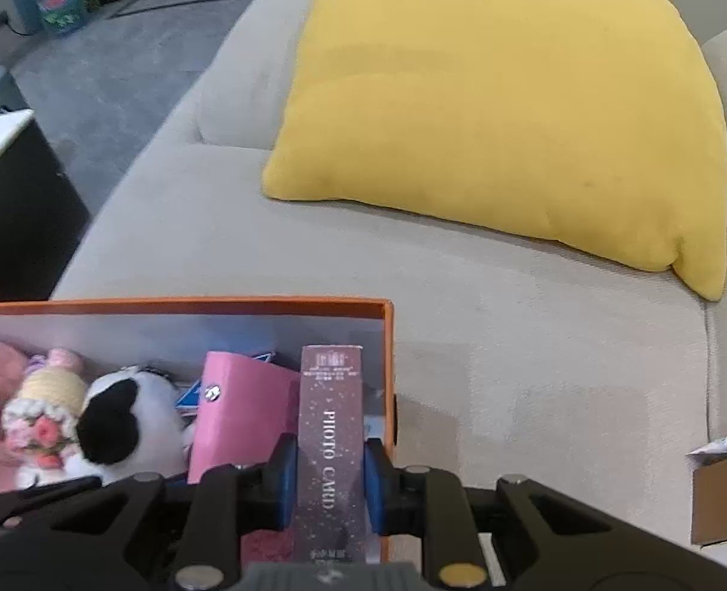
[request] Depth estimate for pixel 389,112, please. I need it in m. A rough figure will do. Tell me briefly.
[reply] Measured from the camera, pixel 389,112 is 0.32 m away.
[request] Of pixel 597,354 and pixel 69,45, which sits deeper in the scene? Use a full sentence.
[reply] In terms of distance to the camera, between pixel 597,354 and pixel 69,45 the larger belongs to pixel 69,45.
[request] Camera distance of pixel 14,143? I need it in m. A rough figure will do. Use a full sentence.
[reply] The distance from the camera to pixel 14,143 comes out to 0.56 m.
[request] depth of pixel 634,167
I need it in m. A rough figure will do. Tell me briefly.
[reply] The distance between the lens and pixel 634,167 is 0.29 m.
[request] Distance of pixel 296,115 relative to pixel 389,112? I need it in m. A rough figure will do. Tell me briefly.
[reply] The Euclidean distance from pixel 389,112 to pixel 296,115 measures 0.08 m.
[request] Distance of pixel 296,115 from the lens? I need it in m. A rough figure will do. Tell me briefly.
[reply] The camera depth at pixel 296,115 is 0.35 m.
